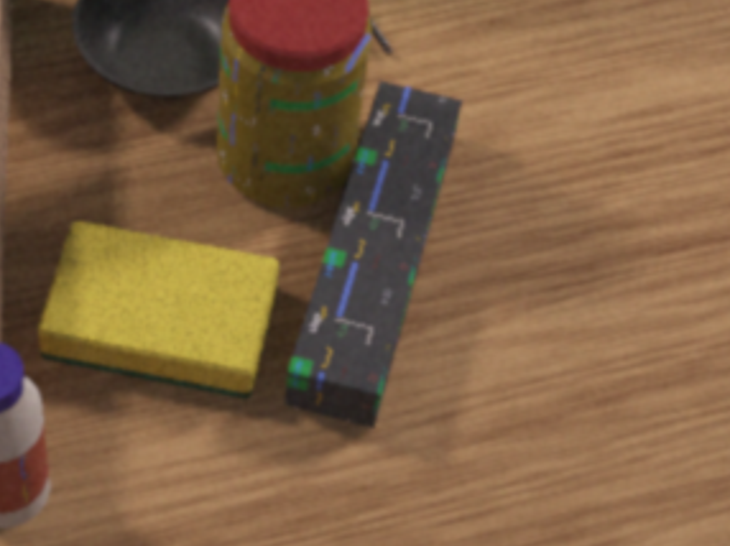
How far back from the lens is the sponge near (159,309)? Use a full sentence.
Measured from the camera, the sponge near (159,309) is 962 mm away.
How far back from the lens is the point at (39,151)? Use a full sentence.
Measured from the camera, the point at (39,151) is 1045 mm away.
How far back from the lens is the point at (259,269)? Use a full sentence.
Measured from the camera, the point at (259,269) is 981 mm away.
